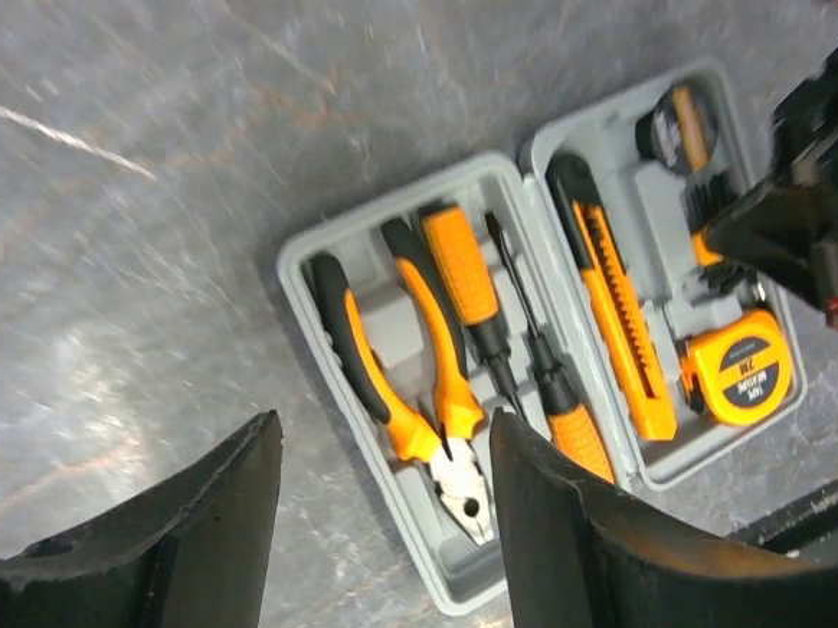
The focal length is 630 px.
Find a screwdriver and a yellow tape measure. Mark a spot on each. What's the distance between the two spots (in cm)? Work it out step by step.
Screwdriver: pixel (573, 428), depth ≈ 31.3 cm
Yellow tape measure: pixel (737, 359), depth ≈ 33.6 cm
Gap in the image plane ≈ 10.2 cm
Depth gap = 33.6 - 31.3 = 2.3 cm
Distance = √(gap in the image plane² + depth gap²) = √(10.2² + 2.3²) = 10.5 cm
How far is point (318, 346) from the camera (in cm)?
27.0
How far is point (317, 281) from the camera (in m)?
0.27
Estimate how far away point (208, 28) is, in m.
0.26
